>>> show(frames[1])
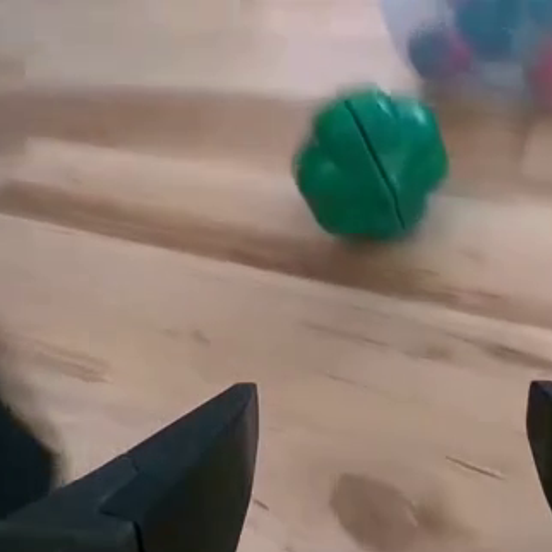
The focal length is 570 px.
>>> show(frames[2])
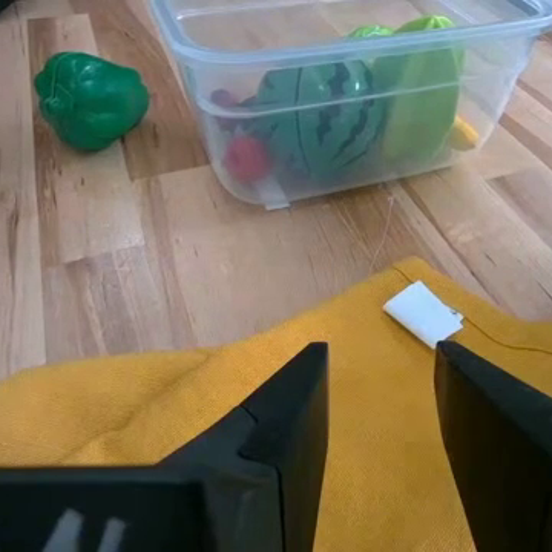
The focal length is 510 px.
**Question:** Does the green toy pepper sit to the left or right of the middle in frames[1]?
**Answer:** right

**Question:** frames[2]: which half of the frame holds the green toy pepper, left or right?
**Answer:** left

